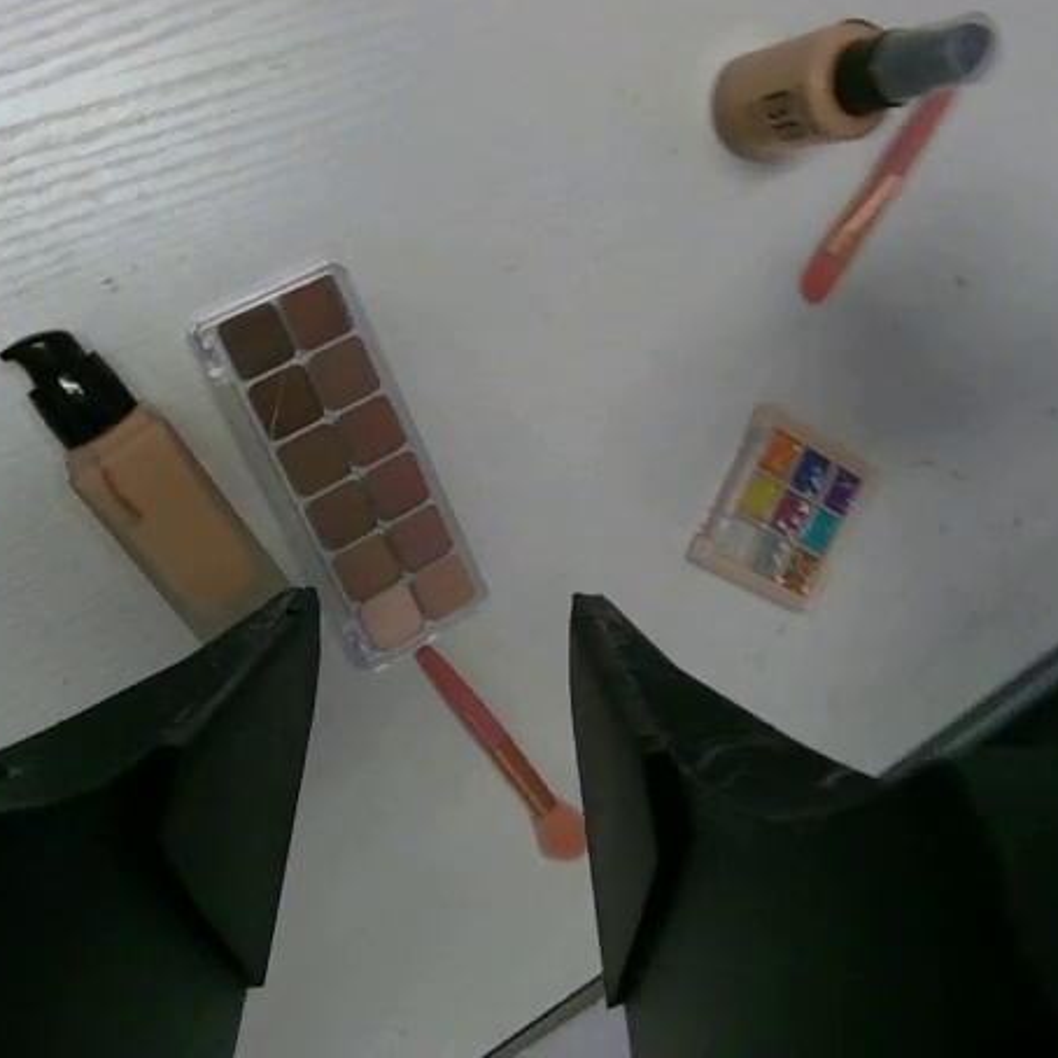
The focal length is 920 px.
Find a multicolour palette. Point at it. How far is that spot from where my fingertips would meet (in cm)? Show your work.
Where the fingertips would meet: pixel (441, 610), depth ~ 14.9 cm
Multicolour palette: pixel (795, 488), depth ~ 38.2 cm
Ahead = object depth - fingertip depth = 38.2 - 14.9 = 23.3 cm
Right of the fingertips ~ 14.0 cm
Down from the fingertips ~ -2.5 cm
Distance = sqrt(ahead**2 + right**2 + down**2) = sqrt(23.3**2 + 14.0**2 + (-2.5)**2) = 27.3 cm
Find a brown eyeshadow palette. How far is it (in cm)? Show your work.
Pixel: (297, 371)
Edge pixels: (263, 294), (420, 643)
Size in pixels = sqrt((420 - 263)**2 + (643 - 294)**2) = 383 px
Actual size ~ 13.1 cm
Distance from the camera = focal length * actual size / size in pixels = 920 * 13.1 / 383 = 31.5 cm
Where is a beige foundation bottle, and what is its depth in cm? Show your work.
Pixel: (131, 464)
Edge pixels: (91, 508), (181, 441)
Size in pixels = sqrt((181 - 91)**2 + (508 - 441)**2) = 112 px
Actual size ~ 3.0 cm
Distance from the camera = focal length * actual size / size in pixels = 920 * 3.0 / 112 = 24.6 cm
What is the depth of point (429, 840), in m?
0.350
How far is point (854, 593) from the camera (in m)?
0.414
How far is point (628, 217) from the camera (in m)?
0.327
